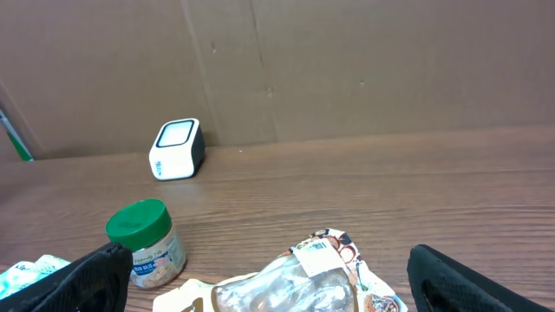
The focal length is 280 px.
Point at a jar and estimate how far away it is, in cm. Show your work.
Pixel: (140, 226)
Endpoints: (129, 206), (167, 282)
Apparent span = √((167 - 129)² + (282 - 206)²) = 85 px
Physical span ≈ 9.9 cm
Distance from the camera = focal length × physical span / apparent span = 280 × 9.9 / 85 = 32.6 cm
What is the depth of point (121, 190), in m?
0.57
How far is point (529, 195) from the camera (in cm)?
35.9
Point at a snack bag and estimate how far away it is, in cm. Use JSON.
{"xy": [318, 278], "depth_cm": 26.2}
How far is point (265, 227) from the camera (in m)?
0.39
